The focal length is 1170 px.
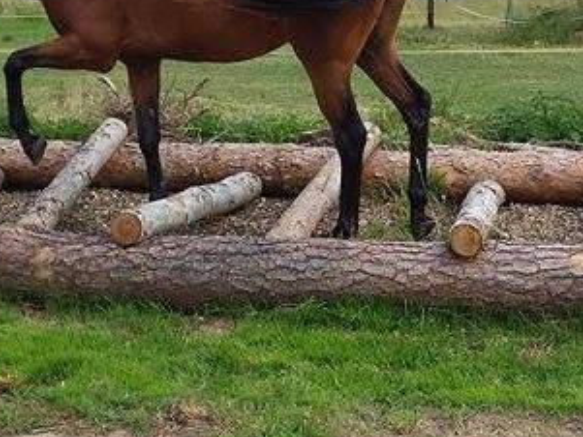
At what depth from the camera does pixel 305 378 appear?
454 cm

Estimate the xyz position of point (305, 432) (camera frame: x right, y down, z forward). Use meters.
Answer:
(0.05, 0.72, 4.03)

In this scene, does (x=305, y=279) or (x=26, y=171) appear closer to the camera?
(x=305, y=279)

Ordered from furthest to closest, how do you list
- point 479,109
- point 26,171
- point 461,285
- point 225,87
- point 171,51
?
point 225,87 > point 479,109 > point 26,171 > point 171,51 > point 461,285

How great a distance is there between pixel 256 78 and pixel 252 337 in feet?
38.5

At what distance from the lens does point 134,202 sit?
7171mm

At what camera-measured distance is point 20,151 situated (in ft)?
23.8

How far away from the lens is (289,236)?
561 cm

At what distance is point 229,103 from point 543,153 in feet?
18.0

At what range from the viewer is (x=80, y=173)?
261 inches

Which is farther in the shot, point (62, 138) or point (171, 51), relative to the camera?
point (62, 138)

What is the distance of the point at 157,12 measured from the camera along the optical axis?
19.2 feet

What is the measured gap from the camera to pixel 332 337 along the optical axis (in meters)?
4.98

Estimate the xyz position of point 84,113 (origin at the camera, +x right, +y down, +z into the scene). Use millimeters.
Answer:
(-1684, -859, 9444)

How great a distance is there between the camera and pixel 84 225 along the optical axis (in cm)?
675

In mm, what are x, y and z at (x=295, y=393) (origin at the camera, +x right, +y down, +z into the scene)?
(14, 640, 4361)

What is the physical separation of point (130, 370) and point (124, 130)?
277 centimetres

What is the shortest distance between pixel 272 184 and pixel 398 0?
5.35 feet

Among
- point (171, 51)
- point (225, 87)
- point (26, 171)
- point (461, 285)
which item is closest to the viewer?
point (461, 285)

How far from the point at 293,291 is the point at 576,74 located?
11492 mm

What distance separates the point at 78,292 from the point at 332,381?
155 centimetres

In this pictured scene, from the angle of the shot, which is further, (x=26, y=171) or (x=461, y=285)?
(x=26, y=171)

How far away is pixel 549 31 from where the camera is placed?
23206 millimetres
